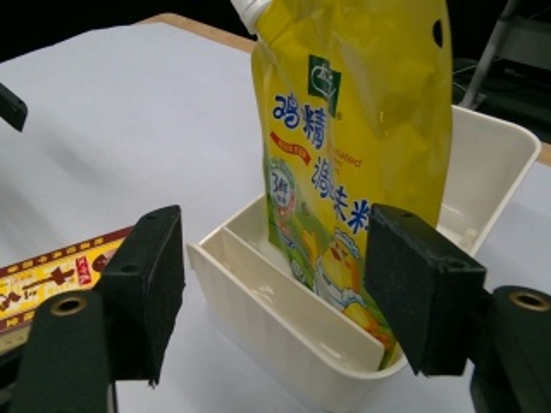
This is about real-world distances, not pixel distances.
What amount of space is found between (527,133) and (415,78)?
0.212 m

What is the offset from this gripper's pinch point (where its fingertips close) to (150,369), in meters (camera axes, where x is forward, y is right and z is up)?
(-0.041, -0.024, -0.024)

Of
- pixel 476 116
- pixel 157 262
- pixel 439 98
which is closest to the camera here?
pixel 157 262

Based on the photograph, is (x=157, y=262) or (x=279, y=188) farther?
(x=279, y=188)

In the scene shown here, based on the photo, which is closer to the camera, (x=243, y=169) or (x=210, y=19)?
(x=243, y=169)

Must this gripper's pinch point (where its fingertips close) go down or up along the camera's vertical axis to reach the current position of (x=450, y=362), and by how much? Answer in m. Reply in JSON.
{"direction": "down", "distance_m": 0.022}

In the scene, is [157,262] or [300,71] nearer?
[157,262]

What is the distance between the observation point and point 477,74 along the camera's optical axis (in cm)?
158.4

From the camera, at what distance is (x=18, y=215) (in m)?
0.333

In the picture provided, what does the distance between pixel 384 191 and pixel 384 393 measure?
0.156 meters

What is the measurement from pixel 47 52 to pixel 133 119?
0.894 ft

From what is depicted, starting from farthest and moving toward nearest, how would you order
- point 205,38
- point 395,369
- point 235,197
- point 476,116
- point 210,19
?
point 210,19 → point 205,38 → point 235,197 → point 476,116 → point 395,369

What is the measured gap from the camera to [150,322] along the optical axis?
0.230 ft

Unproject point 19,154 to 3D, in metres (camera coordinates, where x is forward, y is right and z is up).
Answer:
(0.397, -0.289, 0.059)

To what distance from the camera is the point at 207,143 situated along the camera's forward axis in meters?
0.419

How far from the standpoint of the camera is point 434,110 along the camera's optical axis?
0.379 ft

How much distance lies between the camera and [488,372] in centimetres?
6.9

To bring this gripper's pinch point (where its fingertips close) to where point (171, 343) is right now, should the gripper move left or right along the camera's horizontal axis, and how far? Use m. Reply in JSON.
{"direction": "left", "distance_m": 0.073}

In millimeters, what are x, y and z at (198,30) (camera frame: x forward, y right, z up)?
(681, -143, 327)

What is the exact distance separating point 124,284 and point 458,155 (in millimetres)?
314

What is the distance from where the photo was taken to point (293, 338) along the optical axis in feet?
0.578

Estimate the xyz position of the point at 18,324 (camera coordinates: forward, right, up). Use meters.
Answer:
(0.236, -0.173, -0.080)

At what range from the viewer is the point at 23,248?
307 mm

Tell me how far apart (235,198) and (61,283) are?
0.549ft

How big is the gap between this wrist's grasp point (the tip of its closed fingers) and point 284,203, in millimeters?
134

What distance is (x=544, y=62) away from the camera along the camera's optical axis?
1471 millimetres

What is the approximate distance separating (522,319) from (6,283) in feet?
1.016
